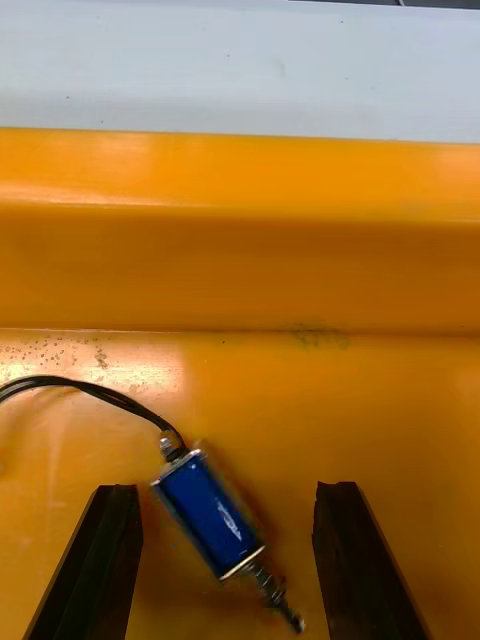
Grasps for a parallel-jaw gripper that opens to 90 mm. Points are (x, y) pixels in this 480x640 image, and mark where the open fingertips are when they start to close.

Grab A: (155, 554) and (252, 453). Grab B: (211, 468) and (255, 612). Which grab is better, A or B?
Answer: A

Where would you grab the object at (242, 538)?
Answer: [[158, 569], [262, 462]]

